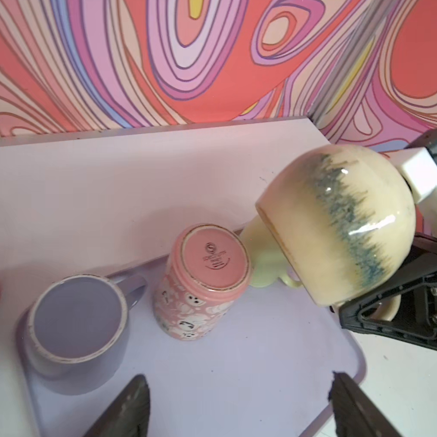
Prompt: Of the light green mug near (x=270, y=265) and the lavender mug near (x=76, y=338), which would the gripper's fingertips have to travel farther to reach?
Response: the light green mug

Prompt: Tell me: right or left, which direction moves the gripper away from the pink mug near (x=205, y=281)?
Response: right

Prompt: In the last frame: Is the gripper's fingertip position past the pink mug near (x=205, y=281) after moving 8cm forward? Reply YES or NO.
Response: NO

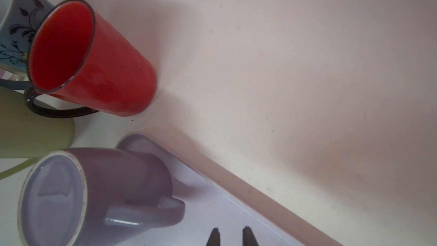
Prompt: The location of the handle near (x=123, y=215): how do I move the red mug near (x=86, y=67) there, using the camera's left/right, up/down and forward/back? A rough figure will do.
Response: right 4cm, down 11cm, back 2cm

